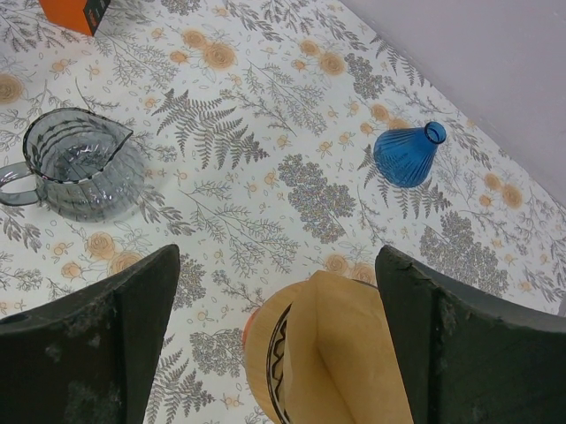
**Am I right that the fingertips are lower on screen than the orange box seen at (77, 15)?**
Yes.

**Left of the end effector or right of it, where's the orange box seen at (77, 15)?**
Confirmed: left.

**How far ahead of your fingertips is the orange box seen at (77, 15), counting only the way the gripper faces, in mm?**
Close to 372 millimetres.

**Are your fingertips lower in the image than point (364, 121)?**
Yes.

